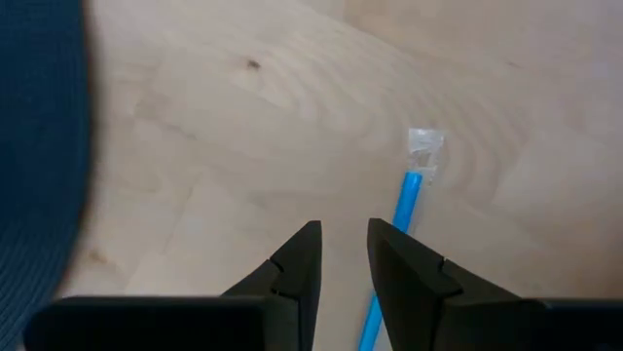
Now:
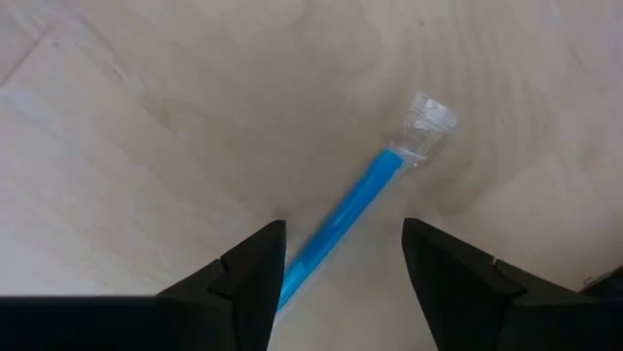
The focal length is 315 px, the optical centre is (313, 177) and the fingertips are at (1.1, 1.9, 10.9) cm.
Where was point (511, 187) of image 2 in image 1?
[518, 167]
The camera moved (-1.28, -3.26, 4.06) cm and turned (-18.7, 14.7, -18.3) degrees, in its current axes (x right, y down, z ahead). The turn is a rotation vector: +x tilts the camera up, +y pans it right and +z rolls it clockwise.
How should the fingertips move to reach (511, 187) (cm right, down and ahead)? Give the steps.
In image 1: (518, 167)
Lens distortion: small
Corrected for the turn = (518, 167) rotated by (18.7, -14.7, 18.3) degrees = (432, 117)
Shift in x = 432 - 511 = -79 px
Pixels from centre = 432 - 313 = 119 px
Depth = (focal length * move right - pixels from centre * move ahead) / shift = (315 * (-1.28) - 119 * 4.06) / (-79) = (-403.2 - 483.14) / (-79) = -886.34 / (-79) = 11.2 cm
Right of the camera = (x - centre x) * depth / focal length = (511 - 313) * 11.2 / 315 = 7.0 cm
Down from the camera = (y - centre y) * depth / focal length = (187 - 177) * 11.2 / 315 = 0.4 cm
From the fingertips = (right, down, depth) - fingertips = (7.0, 0.4, 11.2) - (1.1, 1.9, 10.9) = (5.9, -1.5, 0.3) cm
Between the fingers? no
